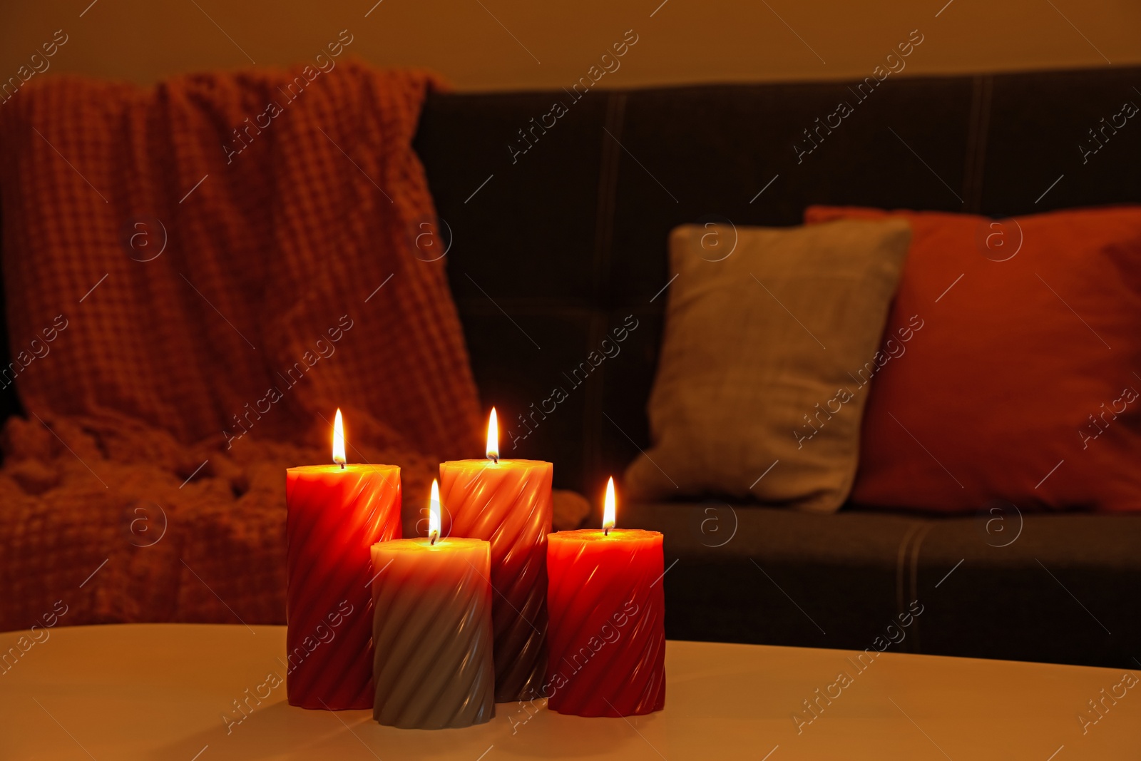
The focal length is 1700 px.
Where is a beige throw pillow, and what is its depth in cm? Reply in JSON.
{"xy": [767, 361], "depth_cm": 200.1}
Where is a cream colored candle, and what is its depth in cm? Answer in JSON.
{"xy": [431, 630], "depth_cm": 106.9}
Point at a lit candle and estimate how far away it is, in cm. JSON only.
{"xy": [334, 574], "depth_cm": 111.2}
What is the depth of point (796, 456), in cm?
195.4
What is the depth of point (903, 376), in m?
1.981
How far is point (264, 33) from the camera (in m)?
2.863
